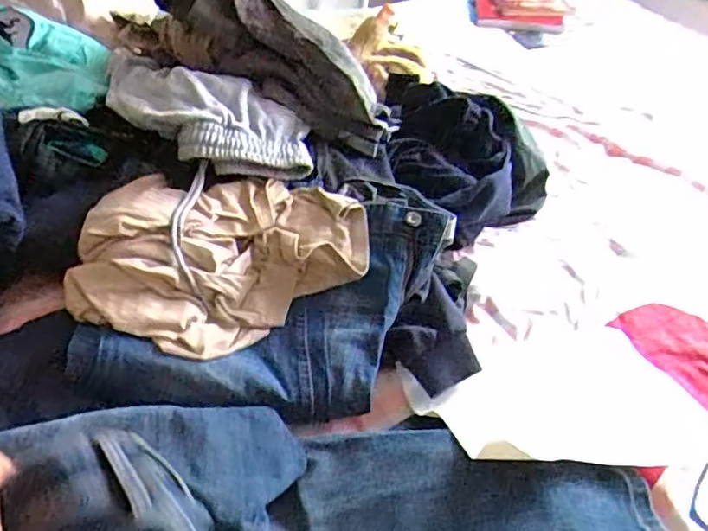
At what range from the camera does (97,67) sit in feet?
2.78

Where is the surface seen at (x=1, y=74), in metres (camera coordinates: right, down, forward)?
(-0.467, -0.253, 0.803)

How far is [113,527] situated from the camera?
0.36m

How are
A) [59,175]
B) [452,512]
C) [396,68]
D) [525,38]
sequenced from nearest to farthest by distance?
[452,512] → [59,175] → [396,68] → [525,38]

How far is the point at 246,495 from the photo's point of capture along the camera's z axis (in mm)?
510

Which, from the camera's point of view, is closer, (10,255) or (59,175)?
(10,255)

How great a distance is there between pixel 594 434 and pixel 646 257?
355 mm

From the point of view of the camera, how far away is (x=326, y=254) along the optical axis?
0.68 meters

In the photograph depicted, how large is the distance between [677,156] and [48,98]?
1.10 meters

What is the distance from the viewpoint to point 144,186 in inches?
27.57

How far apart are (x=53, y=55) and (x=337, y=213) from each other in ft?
1.56

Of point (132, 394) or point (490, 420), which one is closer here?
point (132, 394)

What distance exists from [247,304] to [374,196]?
21.6cm

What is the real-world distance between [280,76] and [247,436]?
46.9 cm

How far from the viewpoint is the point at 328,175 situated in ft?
2.63

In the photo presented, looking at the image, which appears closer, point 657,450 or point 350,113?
point 657,450

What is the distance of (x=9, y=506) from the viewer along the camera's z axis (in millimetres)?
351

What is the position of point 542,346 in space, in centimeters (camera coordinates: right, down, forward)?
(23.3, 10.0, 74.9)

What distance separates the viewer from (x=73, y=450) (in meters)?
0.37

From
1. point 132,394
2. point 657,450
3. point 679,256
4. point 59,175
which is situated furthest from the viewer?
point 679,256

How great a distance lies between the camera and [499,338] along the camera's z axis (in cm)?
74.9

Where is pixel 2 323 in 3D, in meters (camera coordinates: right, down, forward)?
(-0.387, 0.063, 0.667)

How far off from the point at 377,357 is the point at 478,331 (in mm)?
170
